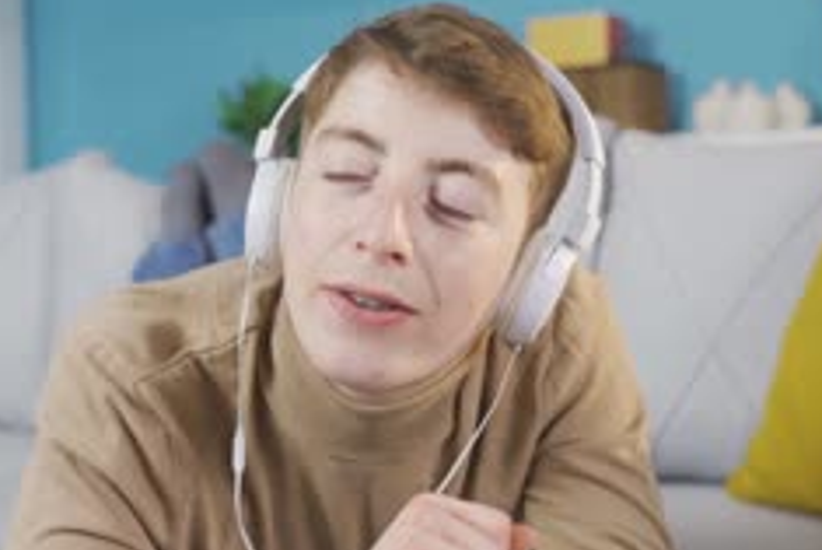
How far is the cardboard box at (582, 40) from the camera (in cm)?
329.2
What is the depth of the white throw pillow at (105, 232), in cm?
241.2
